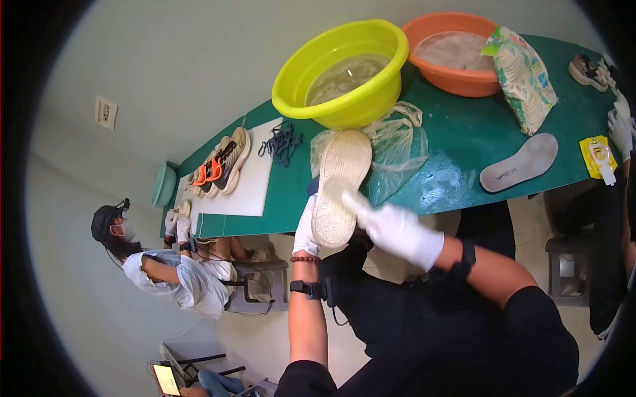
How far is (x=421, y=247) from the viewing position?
0.976ft

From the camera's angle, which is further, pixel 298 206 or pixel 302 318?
pixel 298 206

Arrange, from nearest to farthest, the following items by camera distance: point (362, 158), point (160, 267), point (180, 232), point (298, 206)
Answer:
point (362, 158)
point (298, 206)
point (160, 267)
point (180, 232)

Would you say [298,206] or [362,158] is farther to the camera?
[298,206]

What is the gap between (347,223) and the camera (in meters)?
0.396

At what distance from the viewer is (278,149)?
0.642 m

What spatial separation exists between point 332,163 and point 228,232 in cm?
50.2

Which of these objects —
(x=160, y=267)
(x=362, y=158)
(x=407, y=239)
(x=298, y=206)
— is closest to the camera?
(x=407, y=239)

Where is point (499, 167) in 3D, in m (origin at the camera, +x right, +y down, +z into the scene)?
(0.354, -0.063, 0.324)

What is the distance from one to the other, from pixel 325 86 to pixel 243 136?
1.221ft

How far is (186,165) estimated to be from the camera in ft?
3.534

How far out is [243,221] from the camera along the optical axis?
0.648 meters

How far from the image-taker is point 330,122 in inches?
20.15

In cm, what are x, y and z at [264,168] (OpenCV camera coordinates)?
(-23.5, -9.3, 65.4)

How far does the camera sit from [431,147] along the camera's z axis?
0.420 m

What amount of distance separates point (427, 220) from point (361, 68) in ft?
2.675

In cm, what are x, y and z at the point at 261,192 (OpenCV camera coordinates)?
(-23.7, -1.4, 63.2)

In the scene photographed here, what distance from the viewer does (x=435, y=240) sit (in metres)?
0.295

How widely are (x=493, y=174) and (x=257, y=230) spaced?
66.5 cm

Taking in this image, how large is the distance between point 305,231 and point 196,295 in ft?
2.489

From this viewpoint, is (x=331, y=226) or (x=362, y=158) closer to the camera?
(x=331, y=226)

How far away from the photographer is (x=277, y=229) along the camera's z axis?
572 millimetres

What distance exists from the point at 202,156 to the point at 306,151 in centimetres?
84.8
